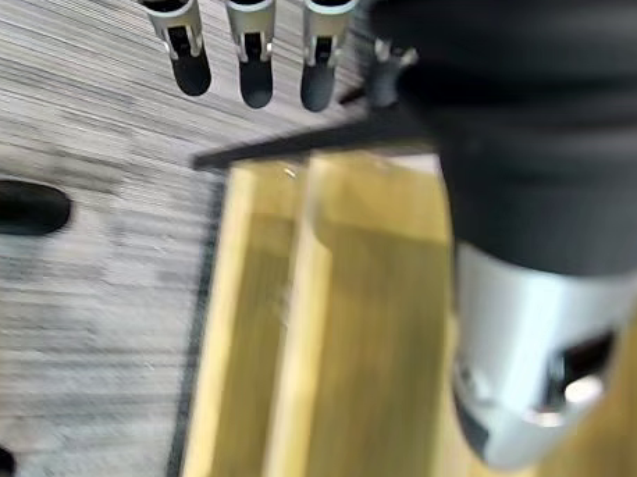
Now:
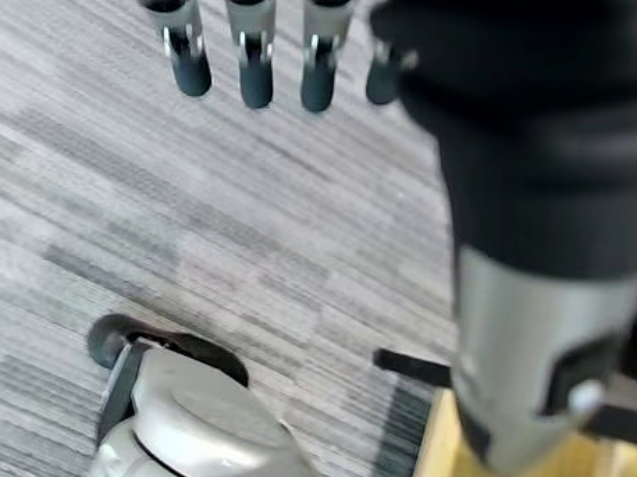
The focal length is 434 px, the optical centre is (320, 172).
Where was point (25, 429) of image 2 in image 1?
out of view
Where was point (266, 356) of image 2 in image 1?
[87, 182]
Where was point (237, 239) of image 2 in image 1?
[22, 81]
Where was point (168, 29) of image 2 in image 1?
on the gripper
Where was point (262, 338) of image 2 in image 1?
[80, 168]
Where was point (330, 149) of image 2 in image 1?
out of view
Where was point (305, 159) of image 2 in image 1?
out of view
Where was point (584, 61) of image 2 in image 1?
on the gripper
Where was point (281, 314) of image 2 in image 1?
[92, 143]
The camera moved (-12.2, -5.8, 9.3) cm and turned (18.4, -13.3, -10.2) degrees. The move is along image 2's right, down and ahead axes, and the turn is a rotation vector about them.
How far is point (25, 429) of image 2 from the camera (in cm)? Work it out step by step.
In image 1: out of view, so can't triangulate
Depth ≈ 42.5 cm
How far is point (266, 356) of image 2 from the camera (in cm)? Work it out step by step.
In image 1: (87, 182)
Lens distortion: small
Corrected for the turn = (87, 182) rotated by (-18.4, 13.3, 10.2) degrees = (187, 288)
Shift in x = 187 - 266 = -79 px
Pixels from centre = 187 - 320 = -133 px
Depth = (focal length * move right - pixels from centre * move ahead) / shift = (434 * (-12.2) - (-133) * 9.3) / (-79) = (-5294.8 - (-1236.9)) / (-79) = -4057.9 / (-79) = 51.4 cm
